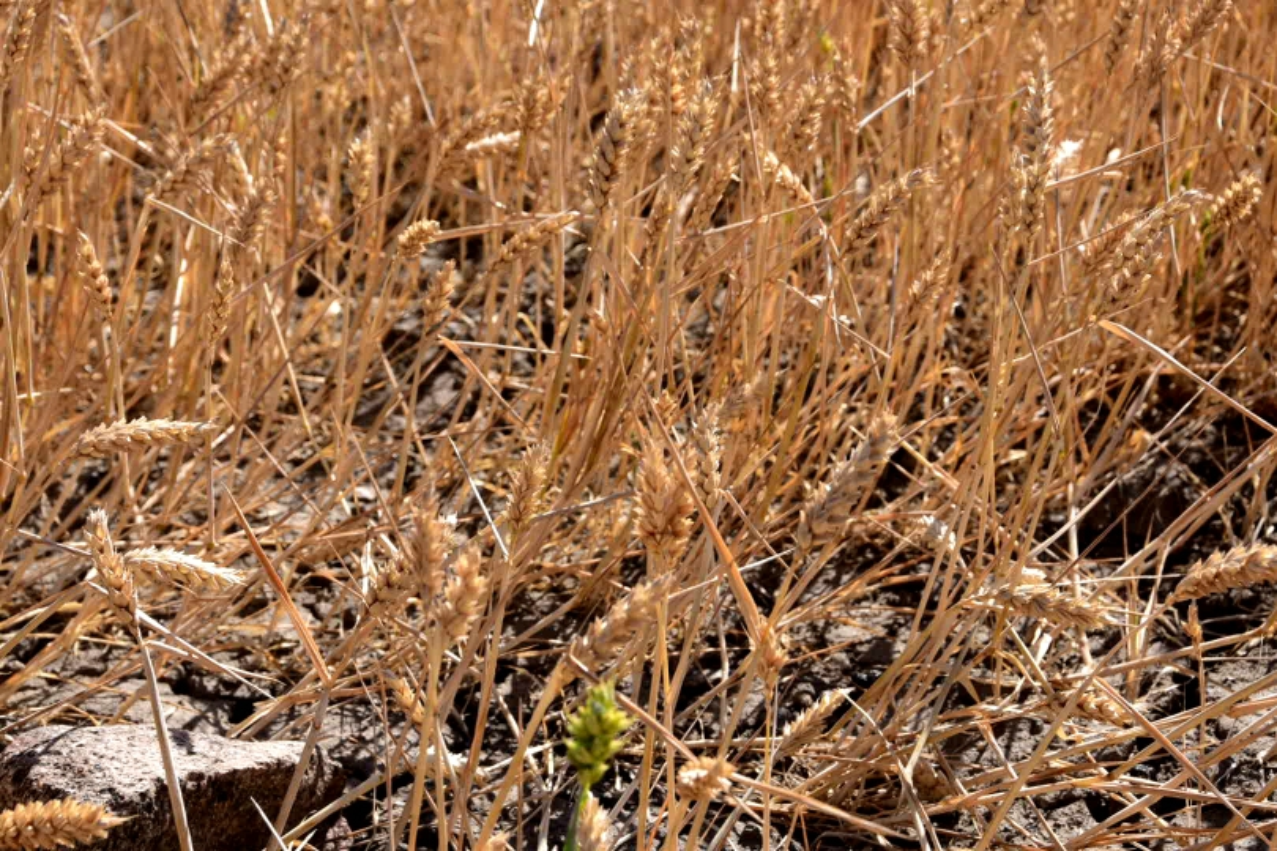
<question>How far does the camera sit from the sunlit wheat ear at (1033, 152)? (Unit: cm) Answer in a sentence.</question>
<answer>The sunlit wheat ear at (1033, 152) sits 91.4 centimeters from the camera.</answer>
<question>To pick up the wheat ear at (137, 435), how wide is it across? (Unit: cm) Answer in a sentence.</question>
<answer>The wheat ear at (137, 435) has a width of 1.2 centimeters.</answer>
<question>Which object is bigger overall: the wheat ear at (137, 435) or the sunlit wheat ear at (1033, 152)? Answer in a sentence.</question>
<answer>By real-world size, the winner out of the wheat ear at (137, 435) and the sunlit wheat ear at (1033, 152) is the sunlit wheat ear.</answer>
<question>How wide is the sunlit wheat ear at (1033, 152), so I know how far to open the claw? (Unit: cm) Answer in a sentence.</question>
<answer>The estimated width of the sunlit wheat ear at (1033, 152) is 1.4 centimeters.</answer>
